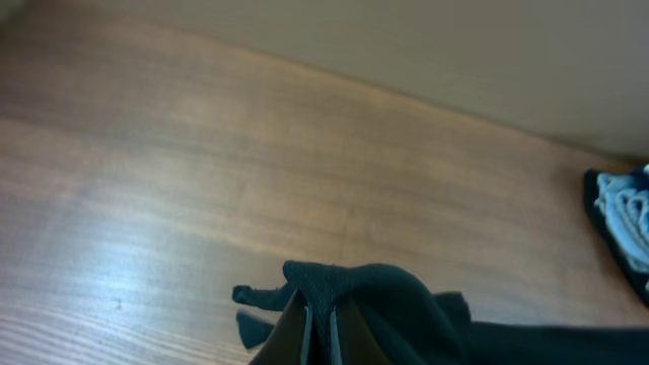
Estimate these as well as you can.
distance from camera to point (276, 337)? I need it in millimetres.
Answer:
64 millimetres.
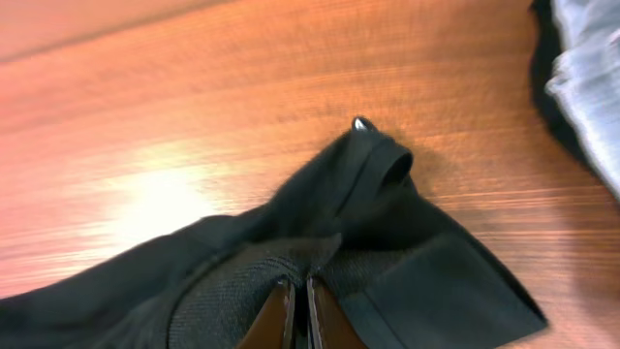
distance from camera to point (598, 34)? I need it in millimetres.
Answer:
170 millimetres.
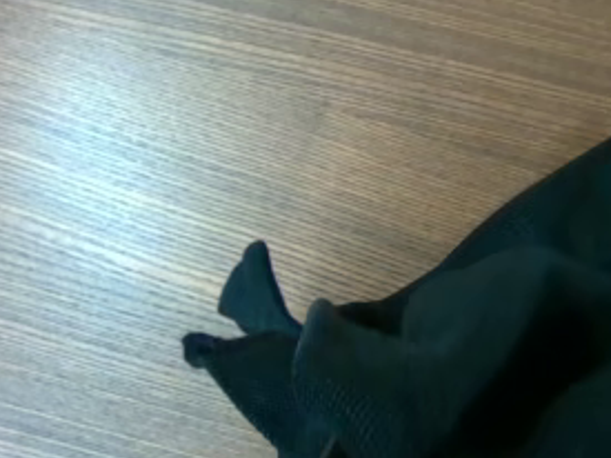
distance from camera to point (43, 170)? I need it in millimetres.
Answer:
326 millimetres.
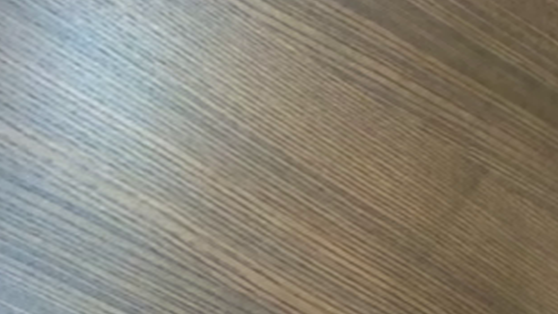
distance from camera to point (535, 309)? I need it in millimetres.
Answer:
248 millimetres.
